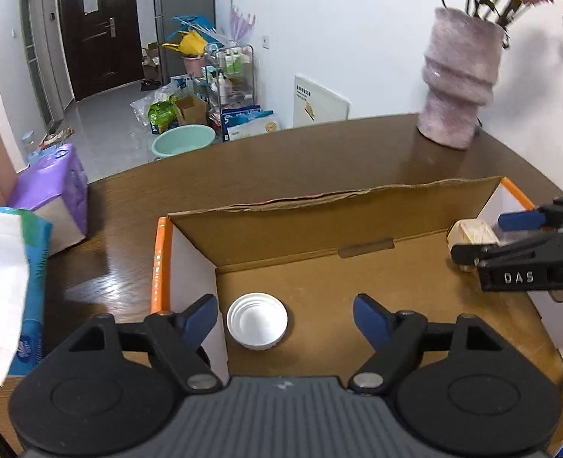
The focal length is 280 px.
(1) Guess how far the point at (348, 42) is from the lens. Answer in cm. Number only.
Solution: 85.5
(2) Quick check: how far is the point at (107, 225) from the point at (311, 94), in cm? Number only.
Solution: 110.8
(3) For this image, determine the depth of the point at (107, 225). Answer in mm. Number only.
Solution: 276
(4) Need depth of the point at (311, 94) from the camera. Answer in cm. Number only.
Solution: 115.6
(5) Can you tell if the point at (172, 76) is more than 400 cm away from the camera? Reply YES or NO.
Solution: NO.
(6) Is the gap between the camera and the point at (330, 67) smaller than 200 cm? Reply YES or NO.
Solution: YES.
